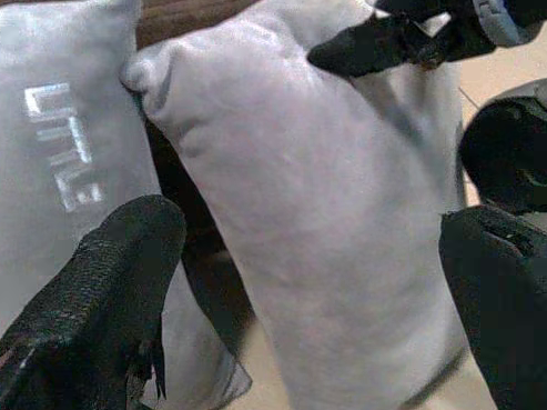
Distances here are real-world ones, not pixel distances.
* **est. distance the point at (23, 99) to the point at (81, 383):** 221 mm
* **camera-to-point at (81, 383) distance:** 62 mm
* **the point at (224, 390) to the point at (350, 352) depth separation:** 63 mm
